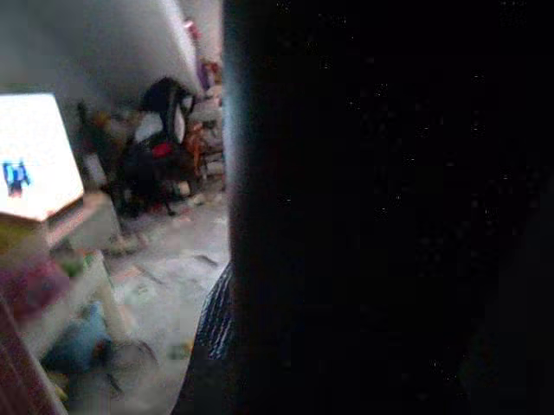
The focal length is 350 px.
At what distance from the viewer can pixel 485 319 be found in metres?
0.064

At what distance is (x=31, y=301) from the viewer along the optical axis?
97.5cm

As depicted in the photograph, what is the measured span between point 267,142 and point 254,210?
0.034 feet

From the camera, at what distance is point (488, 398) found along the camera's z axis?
0.068 m

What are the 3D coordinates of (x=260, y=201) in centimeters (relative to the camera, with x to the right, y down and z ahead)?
(-0.2, -0.1, 5.2)

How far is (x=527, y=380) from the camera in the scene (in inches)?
2.62

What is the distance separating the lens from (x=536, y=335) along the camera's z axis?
6.5cm

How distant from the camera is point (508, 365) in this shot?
0.067 metres

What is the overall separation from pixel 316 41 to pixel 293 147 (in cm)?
1.4

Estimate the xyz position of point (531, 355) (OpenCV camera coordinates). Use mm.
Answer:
(47, 28, 66)

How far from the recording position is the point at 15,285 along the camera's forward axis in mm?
949

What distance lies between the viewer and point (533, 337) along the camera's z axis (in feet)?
0.215

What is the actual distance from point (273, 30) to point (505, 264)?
51mm

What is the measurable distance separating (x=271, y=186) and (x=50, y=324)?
1168 mm

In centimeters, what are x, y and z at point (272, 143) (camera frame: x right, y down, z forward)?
(-0.1, -0.9, 5.0)

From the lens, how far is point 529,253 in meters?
0.062

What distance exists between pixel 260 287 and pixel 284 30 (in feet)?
0.123
